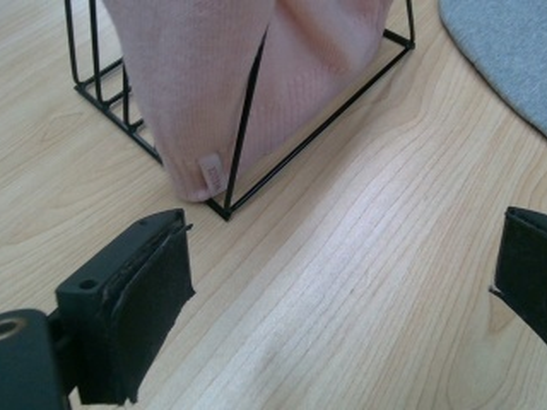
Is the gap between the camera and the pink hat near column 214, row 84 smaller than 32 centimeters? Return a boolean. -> True
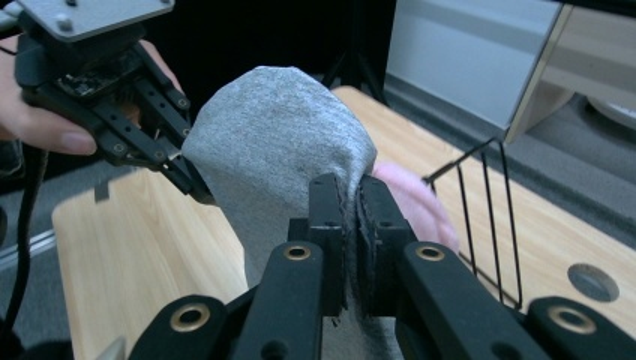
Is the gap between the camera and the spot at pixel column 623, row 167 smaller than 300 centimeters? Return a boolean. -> True
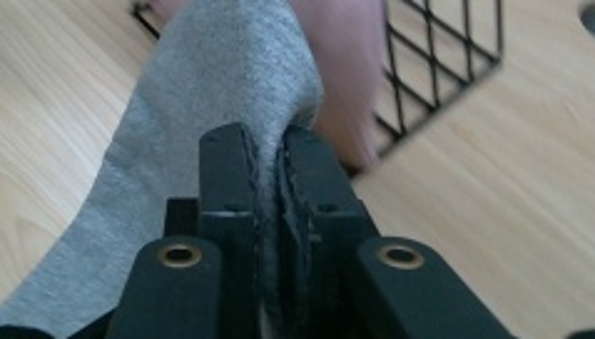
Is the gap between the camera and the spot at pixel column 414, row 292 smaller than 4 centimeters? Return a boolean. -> False
